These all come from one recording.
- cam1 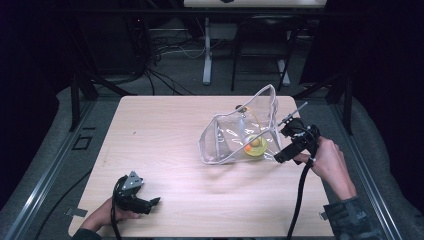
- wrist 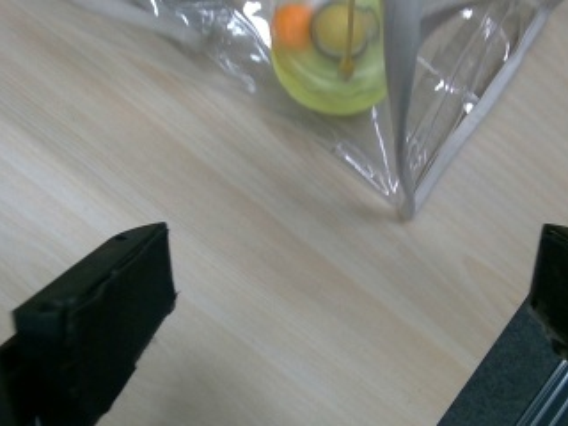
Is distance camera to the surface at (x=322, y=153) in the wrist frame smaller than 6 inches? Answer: no
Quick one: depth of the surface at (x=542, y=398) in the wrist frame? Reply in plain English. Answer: Relative to the camera, the surface at (x=542, y=398) in the wrist frame sits at a depth of 35.9 inches.
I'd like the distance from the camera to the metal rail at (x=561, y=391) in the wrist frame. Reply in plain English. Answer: The depth of the metal rail at (x=561, y=391) in the wrist frame is 36.0 inches.
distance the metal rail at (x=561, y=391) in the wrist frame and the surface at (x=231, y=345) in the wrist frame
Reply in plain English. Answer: The 3D distance between the metal rail at (x=561, y=391) in the wrist frame and the surface at (x=231, y=345) in the wrist frame comes to 41.1 inches.
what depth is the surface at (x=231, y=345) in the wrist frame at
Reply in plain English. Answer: The surface at (x=231, y=345) in the wrist frame is at a depth of 10.6 inches.
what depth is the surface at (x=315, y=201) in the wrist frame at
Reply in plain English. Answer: The camera sees the surface at (x=315, y=201) in the wrist frame at a depth of 10.8 inches.
